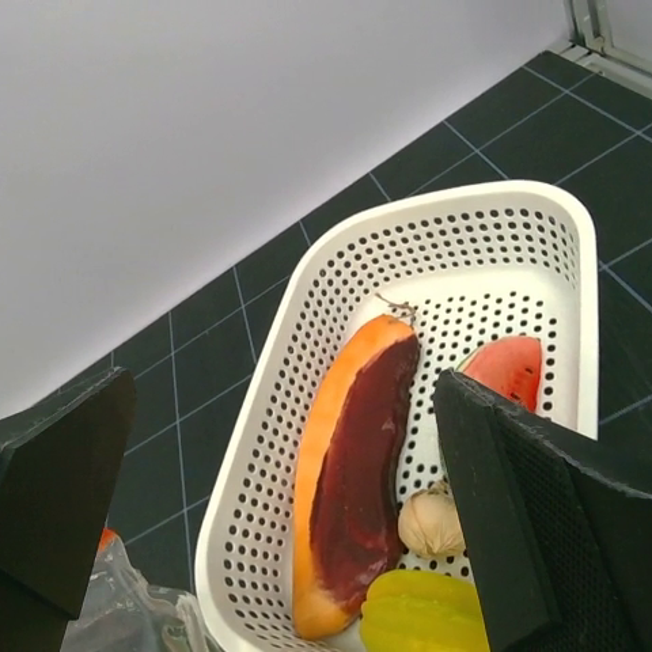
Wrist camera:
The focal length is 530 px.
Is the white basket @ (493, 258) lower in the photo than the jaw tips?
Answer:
No
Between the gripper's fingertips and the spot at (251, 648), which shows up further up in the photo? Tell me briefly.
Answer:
The gripper's fingertips are further up in the photo.
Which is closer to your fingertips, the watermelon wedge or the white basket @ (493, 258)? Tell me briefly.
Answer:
Nearer: the watermelon wedge
